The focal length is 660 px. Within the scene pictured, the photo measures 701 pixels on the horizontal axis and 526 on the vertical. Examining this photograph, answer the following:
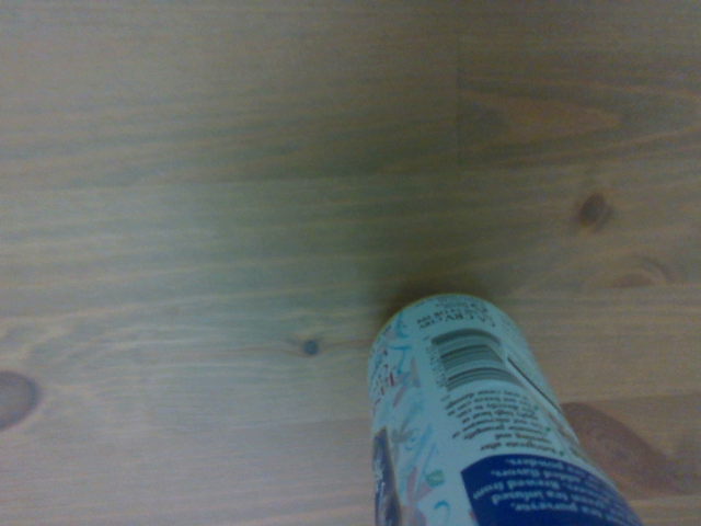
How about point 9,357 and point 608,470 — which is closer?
point 9,357

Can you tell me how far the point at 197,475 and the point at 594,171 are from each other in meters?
0.181

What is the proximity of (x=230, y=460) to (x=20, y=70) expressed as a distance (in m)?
0.150

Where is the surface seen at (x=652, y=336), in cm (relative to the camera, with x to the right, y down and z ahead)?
(11.3, 3.0, 25.3)

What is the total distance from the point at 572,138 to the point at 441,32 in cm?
5.8

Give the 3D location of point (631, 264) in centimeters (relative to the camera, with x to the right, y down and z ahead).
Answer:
(10.2, 0.3, 24.4)

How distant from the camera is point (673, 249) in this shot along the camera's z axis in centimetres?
24.5

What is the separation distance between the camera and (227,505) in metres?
0.253

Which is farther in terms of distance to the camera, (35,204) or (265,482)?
(265,482)

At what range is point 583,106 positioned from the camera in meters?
0.227

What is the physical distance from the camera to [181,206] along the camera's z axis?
0.221 m

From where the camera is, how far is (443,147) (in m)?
0.226

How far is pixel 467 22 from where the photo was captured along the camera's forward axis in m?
0.216

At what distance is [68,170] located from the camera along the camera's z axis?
0.702 feet

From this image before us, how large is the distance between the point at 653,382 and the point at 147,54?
0.711 feet

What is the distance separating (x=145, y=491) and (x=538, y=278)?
0.164m

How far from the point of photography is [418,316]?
0.712ft

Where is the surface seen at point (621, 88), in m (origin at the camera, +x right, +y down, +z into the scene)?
(0.091, -0.057, 0.227)

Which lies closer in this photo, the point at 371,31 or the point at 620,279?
the point at 371,31

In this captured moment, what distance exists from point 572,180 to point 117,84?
0.154m

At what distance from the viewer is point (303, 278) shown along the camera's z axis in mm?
232
